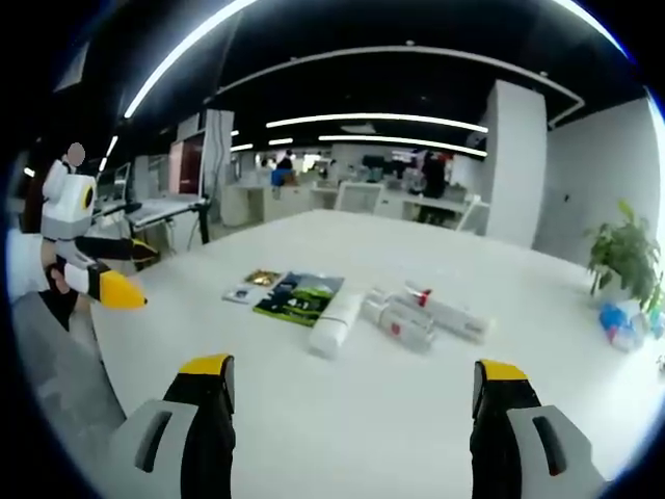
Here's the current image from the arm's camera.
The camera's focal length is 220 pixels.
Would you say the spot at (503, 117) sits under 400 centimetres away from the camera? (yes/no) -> yes
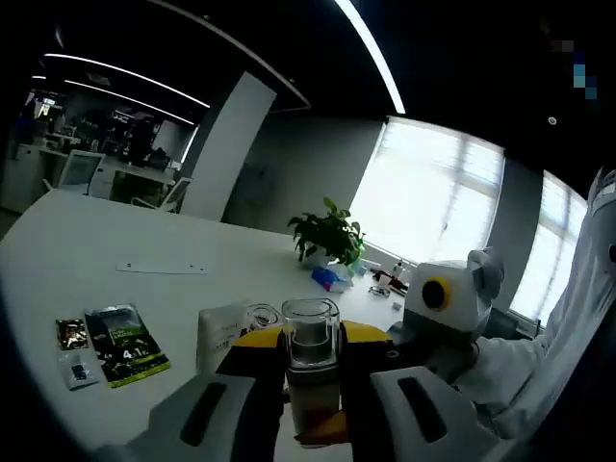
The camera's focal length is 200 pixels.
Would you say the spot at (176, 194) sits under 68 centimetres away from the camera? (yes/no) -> no
